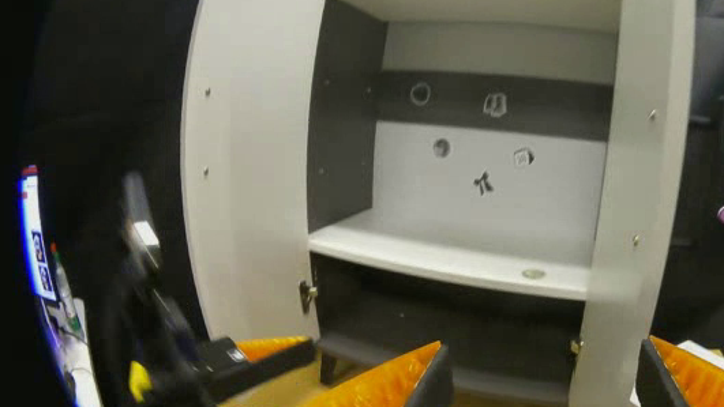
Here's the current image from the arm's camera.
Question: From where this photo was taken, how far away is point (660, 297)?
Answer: Approximately 84.5 cm

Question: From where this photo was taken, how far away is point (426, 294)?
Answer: Approximately 87.9 cm

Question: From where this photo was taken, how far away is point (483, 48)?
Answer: Approximately 69.9 cm

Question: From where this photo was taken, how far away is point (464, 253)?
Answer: Approximately 64.5 cm

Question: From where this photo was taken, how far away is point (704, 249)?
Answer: Approximately 76.7 cm

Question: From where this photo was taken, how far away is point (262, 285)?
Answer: Approximately 58.2 cm

